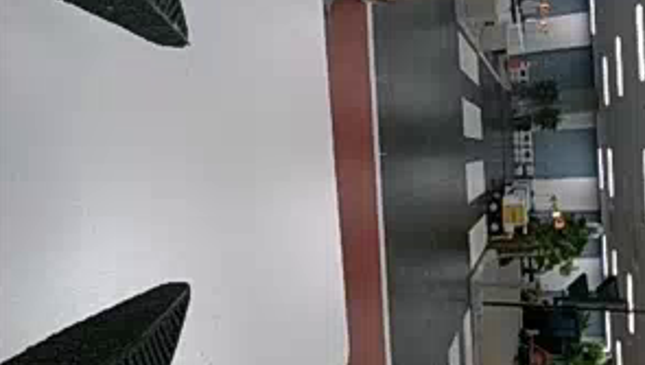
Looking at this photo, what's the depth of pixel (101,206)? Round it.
0.3 m
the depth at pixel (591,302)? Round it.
5.9 m
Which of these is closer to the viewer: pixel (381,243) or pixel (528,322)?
pixel (381,243)
